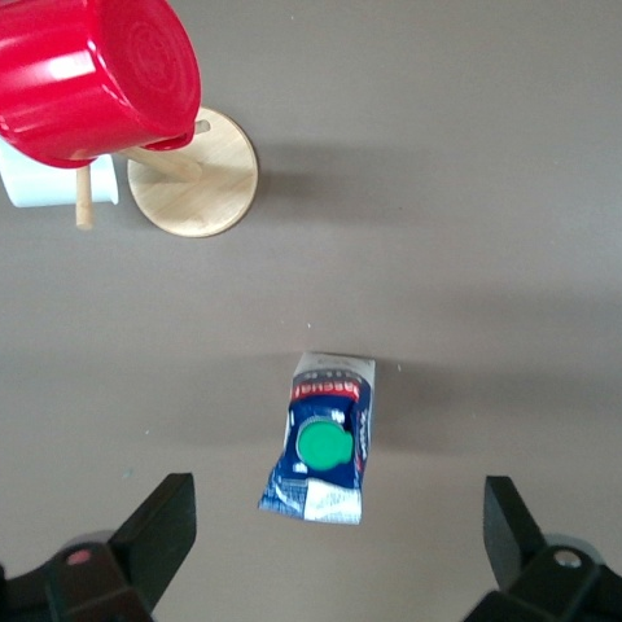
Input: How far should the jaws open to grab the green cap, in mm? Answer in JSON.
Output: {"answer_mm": 37}
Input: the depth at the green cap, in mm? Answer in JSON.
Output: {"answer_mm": 331}
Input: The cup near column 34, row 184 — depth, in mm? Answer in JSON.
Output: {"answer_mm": 340}
